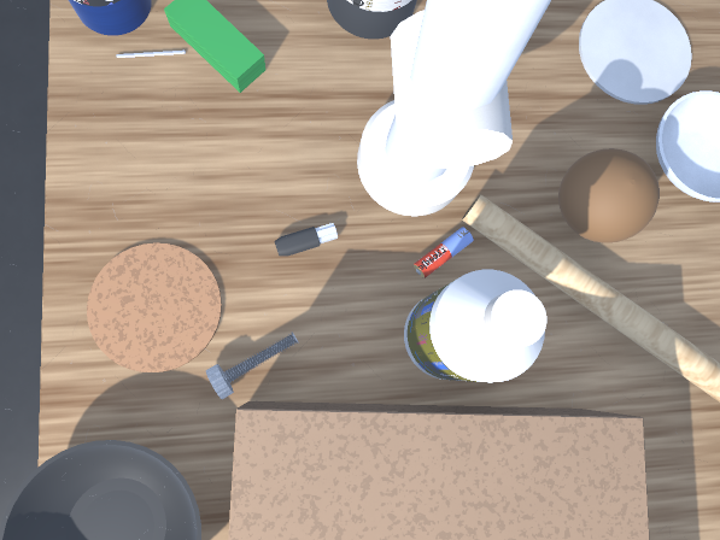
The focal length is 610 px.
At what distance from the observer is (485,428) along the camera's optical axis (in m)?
0.373

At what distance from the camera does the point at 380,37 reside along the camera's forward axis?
1.665ft

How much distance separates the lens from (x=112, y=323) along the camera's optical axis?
447 millimetres

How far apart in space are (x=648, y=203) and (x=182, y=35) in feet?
1.246

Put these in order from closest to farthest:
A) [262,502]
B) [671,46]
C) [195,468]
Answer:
[262,502]
[195,468]
[671,46]

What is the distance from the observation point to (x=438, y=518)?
1.186 feet

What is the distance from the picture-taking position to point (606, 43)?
1.720 feet

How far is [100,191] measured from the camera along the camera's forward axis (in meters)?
0.465

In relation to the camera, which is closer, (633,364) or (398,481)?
(398,481)

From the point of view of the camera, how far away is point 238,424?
359mm

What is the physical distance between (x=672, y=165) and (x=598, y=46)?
12.1 centimetres

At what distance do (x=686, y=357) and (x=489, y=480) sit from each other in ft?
0.672

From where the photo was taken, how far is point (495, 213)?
0.466m

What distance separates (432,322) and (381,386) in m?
0.112

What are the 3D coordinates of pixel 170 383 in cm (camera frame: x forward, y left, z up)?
(44.7, 13.9, -8.4)

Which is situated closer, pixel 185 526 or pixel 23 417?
pixel 185 526

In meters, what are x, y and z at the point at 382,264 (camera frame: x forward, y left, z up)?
(0.477, -0.018, 0.004)
